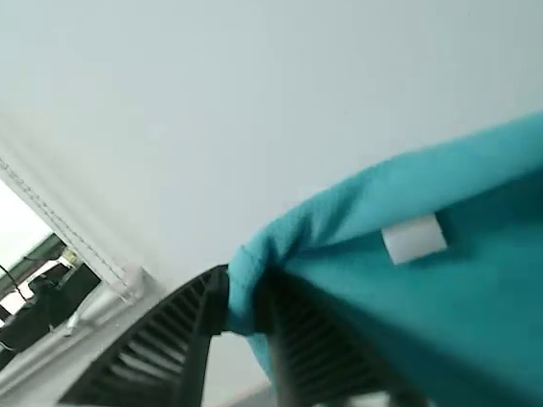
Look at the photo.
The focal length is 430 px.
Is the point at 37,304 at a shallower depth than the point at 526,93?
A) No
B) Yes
A
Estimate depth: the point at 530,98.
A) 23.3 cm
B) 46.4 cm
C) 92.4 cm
B
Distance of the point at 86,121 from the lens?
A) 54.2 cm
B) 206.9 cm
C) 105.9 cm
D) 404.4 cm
A
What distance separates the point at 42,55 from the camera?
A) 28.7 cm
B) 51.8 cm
B
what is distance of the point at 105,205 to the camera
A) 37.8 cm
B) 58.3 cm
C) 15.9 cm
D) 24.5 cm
B
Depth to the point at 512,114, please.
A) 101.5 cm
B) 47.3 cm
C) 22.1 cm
B
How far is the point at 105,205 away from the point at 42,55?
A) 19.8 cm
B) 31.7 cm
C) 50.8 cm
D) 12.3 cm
A
